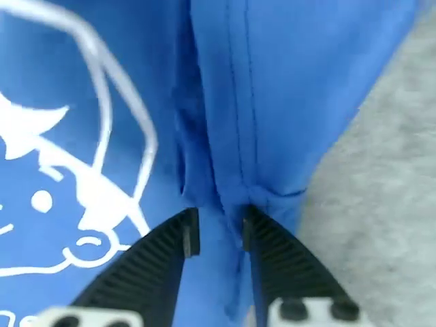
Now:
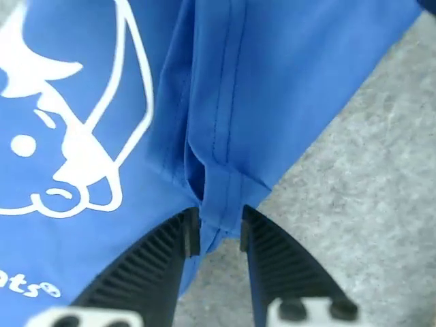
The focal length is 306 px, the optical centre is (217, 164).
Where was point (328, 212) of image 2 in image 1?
[403, 156]
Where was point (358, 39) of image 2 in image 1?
out of view
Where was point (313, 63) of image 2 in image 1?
out of view
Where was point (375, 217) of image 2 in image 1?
out of view
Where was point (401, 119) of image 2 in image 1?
out of view
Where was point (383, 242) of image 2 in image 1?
out of view
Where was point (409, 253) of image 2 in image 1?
out of view
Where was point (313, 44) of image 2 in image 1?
out of view
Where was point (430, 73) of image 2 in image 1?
out of view
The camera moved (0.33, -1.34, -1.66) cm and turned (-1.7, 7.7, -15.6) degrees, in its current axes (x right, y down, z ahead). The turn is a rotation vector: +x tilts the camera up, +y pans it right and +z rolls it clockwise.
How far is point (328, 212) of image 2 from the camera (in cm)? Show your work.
Same point in image 1: (403, 156)
Lens distortion: small
Without the rotation = (403, 156) rotated by (1.7, -7.7, 15.6) degrees = (348, 189)
Parallax in y = 189 - 212 = -23 px
Pixels from centre = 189 - 164 = 25 px
Depth = (focal length * move down - pixels from centre * move ahead) / parallax = (306 * (-1.34) - 25 * (-1.66)) / (-23) = (-410.04 - (-41.5)) / (-23) = -368.54 / (-23) = 16.0 cm
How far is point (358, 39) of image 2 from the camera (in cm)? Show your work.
Same point in image 1: out of view, so can't triangulate
Depth by eye ~ 12.1 cm
